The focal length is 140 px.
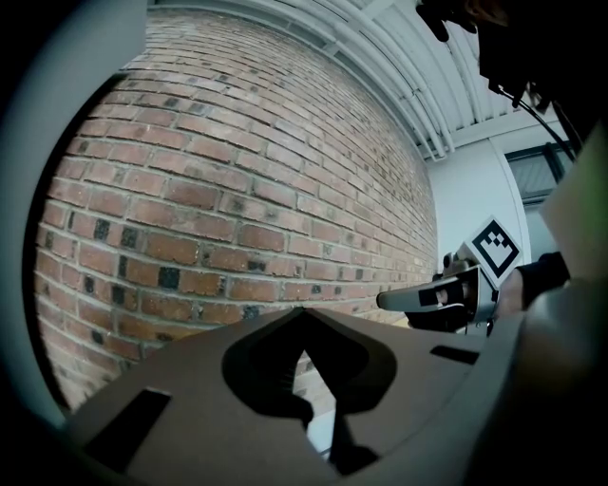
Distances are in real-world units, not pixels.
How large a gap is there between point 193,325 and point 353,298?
0.473 m

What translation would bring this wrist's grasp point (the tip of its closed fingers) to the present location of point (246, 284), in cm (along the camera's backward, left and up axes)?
(-18.4, 13.0, -4.3)

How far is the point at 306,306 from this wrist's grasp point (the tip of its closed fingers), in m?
0.285

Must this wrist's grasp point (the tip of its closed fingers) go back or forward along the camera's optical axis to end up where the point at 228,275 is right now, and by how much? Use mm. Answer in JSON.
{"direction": "forward", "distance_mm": 166}

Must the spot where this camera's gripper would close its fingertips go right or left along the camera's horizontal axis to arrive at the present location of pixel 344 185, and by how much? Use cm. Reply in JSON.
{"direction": "right", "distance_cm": 14.4}

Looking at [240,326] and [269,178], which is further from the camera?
[269,178]

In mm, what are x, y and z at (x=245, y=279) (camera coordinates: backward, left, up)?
(-294, 123, -86)

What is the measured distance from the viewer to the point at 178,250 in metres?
0.228

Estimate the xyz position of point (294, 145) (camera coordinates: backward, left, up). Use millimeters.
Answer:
(-388, 22, 288)

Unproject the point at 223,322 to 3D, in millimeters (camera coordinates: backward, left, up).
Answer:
(-258, 167, -176)

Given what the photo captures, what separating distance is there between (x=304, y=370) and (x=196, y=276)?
1.322 feet

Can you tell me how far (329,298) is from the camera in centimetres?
40.9

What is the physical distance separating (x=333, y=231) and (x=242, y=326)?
0.399 m

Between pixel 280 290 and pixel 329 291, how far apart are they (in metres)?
0.157

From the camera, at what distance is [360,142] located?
591mm

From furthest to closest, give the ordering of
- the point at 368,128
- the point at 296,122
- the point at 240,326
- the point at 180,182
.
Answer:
the point at 368,128 → the point at 296,122 → the point at 180,182 → the point at 240,326

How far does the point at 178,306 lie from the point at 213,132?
40.0 cm

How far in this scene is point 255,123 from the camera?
1.067 ft

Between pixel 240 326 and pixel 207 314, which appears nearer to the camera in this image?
pixel 240 326

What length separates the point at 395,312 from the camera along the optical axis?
2.127 ft

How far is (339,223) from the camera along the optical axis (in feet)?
1.489

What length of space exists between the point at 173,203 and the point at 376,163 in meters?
0.841

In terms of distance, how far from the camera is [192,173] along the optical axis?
0.809ft

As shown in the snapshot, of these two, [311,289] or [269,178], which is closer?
[269,178]

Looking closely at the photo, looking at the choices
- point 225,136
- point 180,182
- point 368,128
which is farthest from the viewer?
point 368,128

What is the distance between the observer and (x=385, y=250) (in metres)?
0.604

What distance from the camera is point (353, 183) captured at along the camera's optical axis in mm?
518
